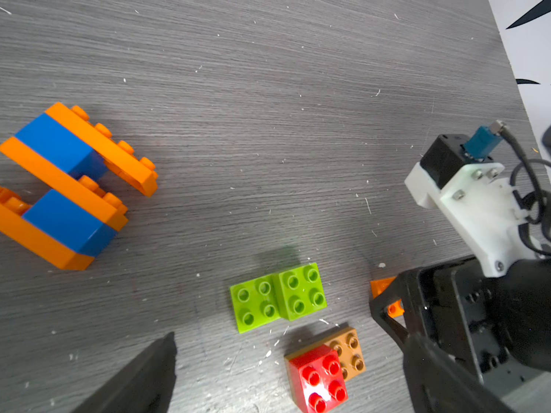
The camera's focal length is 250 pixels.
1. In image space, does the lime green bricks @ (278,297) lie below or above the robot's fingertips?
The lime green bricks @ (278,297) appears above the robot's fingertips in the frame.
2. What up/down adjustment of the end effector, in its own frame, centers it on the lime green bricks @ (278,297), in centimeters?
Move 4.6 centimeters down.
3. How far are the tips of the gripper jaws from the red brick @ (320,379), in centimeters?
Approximately 9.6 centimeters.
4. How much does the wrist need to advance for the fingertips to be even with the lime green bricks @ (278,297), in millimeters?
It's 74 millimeters.
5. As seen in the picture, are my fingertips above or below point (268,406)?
In the picture, the fingertips are above point (268,406).
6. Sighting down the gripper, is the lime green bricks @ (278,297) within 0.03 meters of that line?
No.
